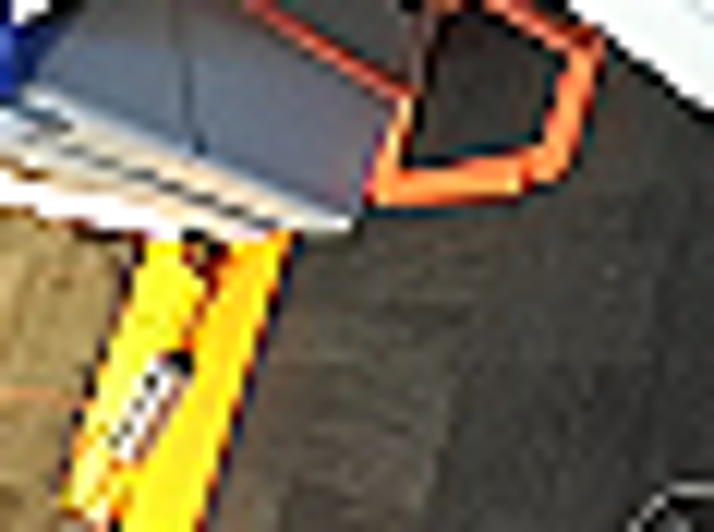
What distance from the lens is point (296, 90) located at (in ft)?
5.632

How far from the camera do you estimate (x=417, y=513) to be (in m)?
1.450

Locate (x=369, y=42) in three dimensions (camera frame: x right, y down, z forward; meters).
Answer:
(0.027, -0.366, 1.766)

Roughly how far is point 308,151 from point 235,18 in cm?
22.7

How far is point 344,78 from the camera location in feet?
5.769

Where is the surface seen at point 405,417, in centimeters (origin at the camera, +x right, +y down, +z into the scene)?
(7.4, 21.9, 153.8)

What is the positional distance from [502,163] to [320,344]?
461mm

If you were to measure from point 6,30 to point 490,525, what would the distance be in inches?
35.69

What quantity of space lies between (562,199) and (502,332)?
7.88 inches

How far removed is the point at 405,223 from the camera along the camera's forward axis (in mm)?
1703

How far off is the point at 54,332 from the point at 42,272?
0.918 feet

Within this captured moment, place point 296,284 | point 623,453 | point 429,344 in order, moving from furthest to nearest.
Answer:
1. point 296,284
2. point 429,344
3. point 623,453

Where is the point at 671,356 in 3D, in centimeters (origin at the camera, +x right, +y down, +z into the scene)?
(36.7, 10.7, 119.2)

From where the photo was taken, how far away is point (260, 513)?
174.7cm

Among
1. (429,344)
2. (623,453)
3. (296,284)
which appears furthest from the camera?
(296,284)

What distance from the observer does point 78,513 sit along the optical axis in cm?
220.8

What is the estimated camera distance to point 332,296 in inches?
70.88

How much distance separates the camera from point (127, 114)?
1.585 metres

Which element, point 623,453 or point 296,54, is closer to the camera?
point 623,453

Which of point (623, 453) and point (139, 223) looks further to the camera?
point (139, 223)

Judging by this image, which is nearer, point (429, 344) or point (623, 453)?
point (623, 453)

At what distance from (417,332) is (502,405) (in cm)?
23.8

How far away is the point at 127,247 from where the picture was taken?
2.541 m
